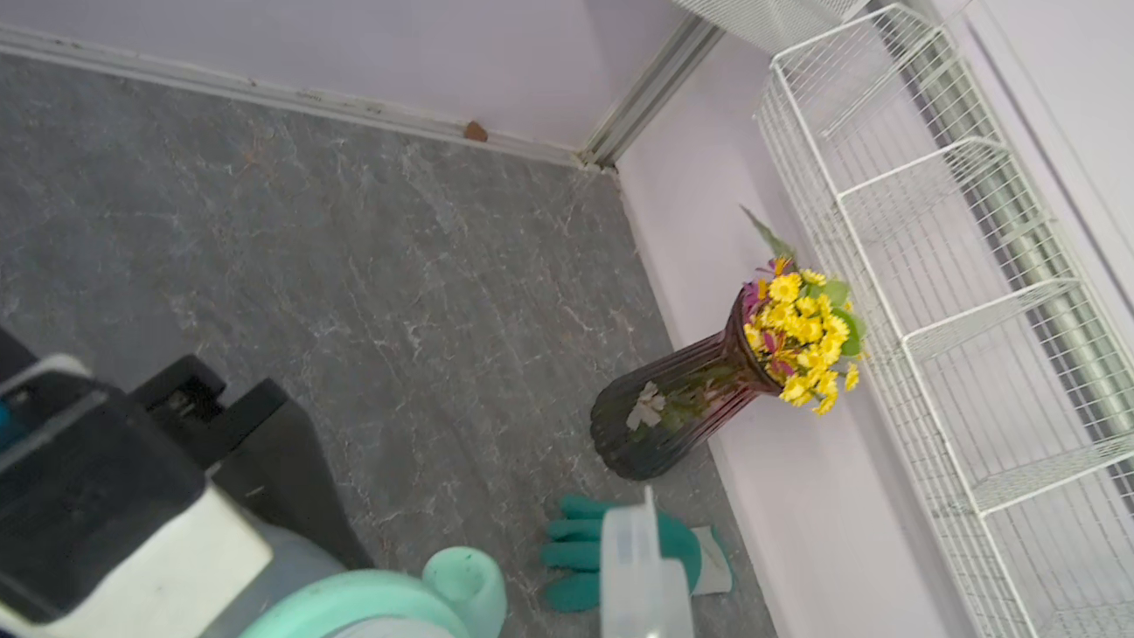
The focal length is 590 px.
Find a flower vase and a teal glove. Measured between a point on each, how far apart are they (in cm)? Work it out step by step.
Flower vase: pixel (671, 403), depth ≈ 52.7 cm
Teal glove: pixel (577, 530), depth ≈ 51.5 cm
Difference in the image plane ≈ 13.3 cm
Depth difference = 52.7 - 51.5 = 1.2 cm
Total distance = √(difference in the image plane² + depth difference²) = √(13.3² + 1.2²) = 13.4 cm
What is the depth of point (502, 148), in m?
0.68
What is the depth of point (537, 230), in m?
0.66
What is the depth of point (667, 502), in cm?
62.6
